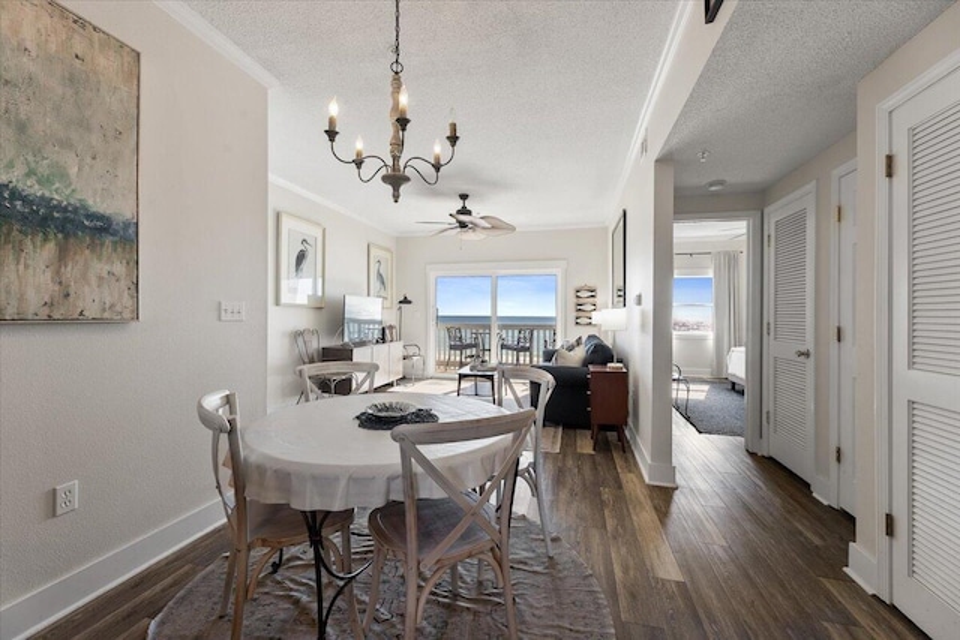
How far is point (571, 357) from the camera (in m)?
4.502
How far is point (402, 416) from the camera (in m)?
1.645
